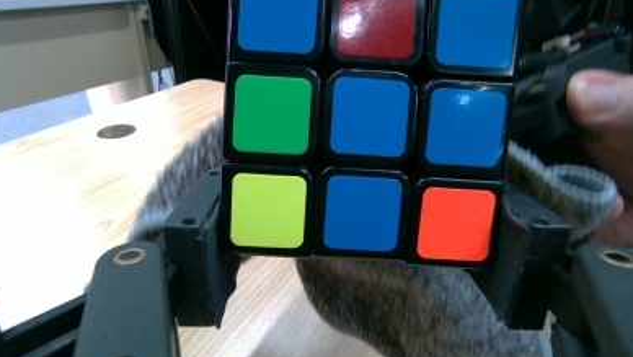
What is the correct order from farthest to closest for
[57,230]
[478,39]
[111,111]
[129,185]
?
1. [111,111]
2. [129,185]
3. [57,230]
4. [478,39]

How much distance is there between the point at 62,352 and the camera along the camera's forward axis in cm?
6.1

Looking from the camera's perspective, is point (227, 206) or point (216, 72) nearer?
point (227, 206)

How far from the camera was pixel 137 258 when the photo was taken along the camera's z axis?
0.07 metres

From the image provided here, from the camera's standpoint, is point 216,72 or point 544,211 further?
point 216,72

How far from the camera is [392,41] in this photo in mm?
74

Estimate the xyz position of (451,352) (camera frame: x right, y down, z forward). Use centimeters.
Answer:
(5.0, 6.5, 13.1)

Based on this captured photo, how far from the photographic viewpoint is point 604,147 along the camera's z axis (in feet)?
0.46

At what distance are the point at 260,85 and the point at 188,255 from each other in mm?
39

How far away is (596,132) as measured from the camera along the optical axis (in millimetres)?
134

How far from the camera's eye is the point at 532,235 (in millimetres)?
72

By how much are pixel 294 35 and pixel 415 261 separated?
0.06m

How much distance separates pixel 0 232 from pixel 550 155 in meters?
0.40

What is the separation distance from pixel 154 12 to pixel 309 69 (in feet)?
5.57

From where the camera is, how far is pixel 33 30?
1334 mm

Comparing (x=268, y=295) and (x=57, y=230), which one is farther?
(x=57, y=230)

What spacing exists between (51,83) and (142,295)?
178.9 centimetres

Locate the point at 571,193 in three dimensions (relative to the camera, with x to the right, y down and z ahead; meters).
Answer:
(0.075, 0.004, 0.105)

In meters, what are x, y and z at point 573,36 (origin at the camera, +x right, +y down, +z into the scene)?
(0.117, -0.065, 0.163)

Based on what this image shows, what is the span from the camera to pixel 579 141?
14.2 centimetres

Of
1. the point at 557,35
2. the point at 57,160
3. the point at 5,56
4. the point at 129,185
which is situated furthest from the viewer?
the point at 5,56

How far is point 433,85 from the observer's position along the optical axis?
0.07 m

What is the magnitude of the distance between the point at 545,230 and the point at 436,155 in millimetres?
26
